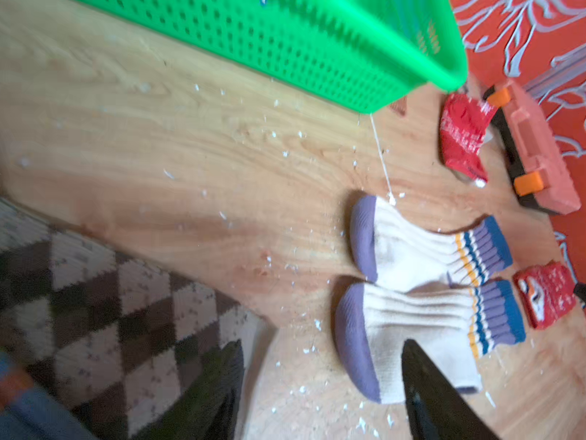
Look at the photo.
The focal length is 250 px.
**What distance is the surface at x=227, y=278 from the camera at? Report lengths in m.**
about 0.16m

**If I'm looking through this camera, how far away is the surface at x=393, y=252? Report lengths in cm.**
about 22cm

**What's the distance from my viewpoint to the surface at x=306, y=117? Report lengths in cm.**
about 23cm

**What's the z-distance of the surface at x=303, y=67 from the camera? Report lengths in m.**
about 0.20m

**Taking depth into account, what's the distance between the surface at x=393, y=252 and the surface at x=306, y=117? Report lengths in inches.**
about 6in

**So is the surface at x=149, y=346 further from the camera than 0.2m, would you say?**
no

